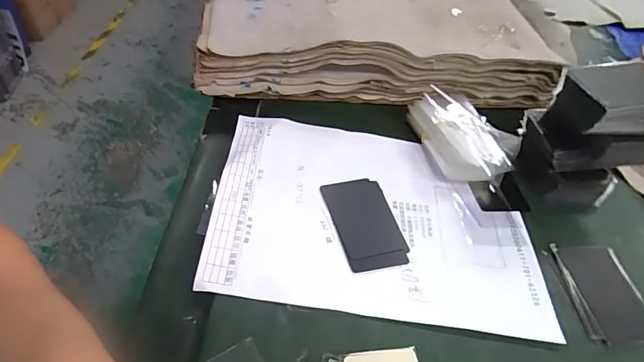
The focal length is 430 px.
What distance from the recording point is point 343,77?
1.603ft

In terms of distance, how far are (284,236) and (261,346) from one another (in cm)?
9.6

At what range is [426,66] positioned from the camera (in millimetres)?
487

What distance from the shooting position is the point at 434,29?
0.523 m

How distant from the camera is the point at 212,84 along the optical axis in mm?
468

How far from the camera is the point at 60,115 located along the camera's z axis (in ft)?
4.706

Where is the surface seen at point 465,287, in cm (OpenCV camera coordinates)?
(12.0, 9.0, 37.8)

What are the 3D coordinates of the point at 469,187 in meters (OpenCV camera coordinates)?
(0.148, 0.007, 0.456)

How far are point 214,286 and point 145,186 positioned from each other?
3.675 ft

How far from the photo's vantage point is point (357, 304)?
0.348 m

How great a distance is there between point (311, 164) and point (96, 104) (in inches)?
55.09

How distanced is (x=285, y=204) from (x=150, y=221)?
3.257ft

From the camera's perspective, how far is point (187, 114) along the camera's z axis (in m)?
1.609

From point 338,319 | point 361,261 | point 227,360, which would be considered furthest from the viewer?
point 361,261

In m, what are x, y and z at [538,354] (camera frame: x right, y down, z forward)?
(0.163, 0.132, 0.347)

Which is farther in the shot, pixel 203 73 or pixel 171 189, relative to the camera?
pixel 171 189

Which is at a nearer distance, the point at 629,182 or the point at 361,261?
the point at 361,261

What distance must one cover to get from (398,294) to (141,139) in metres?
1.325

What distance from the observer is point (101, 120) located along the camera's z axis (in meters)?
1.473

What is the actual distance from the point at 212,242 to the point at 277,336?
9.7 cm

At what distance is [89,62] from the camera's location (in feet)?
5.389

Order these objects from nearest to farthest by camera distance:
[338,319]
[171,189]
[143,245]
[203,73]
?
[338,319] → [203,73] → [143,245] → [171,189]
